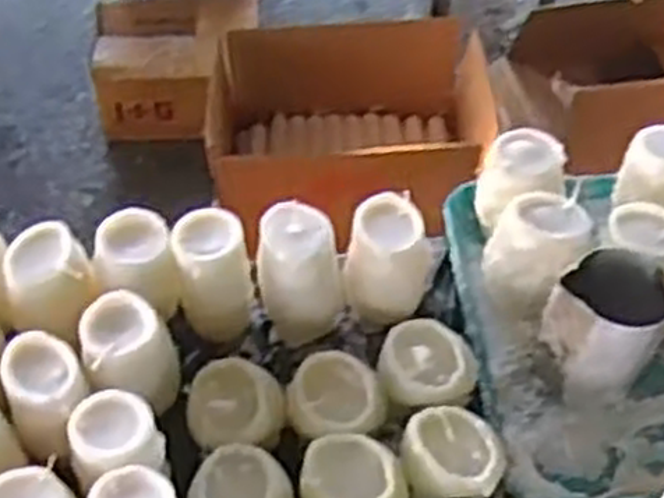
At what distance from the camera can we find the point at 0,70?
2.227 meters

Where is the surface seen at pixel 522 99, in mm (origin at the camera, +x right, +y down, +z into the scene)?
(300, -235, 1647)

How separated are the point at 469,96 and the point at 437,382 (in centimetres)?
73.5

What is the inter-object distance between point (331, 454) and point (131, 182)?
1245 mm

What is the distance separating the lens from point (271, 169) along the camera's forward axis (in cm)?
132.8

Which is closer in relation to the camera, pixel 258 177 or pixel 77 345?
pixel 77 345

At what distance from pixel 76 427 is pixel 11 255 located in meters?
0.177

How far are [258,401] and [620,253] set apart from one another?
304 millimetres

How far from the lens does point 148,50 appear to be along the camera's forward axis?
197.9 cm

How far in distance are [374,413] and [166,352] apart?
168 mm

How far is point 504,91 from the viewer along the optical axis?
1661 mm

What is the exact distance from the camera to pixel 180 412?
802 mm

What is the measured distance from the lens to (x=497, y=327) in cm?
89.1

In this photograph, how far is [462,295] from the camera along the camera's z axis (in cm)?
90.9

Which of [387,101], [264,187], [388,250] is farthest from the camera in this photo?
[387,101]

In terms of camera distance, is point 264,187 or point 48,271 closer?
point 48,271

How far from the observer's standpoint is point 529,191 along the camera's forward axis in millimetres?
862

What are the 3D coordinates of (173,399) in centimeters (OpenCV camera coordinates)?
(-12.4, 11.8, 80.0)

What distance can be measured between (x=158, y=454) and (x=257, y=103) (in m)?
0.888

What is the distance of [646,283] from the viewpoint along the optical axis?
2.676 ft

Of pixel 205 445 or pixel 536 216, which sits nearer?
pixel 205 445

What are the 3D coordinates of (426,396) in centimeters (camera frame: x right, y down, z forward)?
(7.3, 11.5, 80.0)

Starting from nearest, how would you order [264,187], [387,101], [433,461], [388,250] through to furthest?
[433,461]
[388,250]
[264,187]
[387,101]
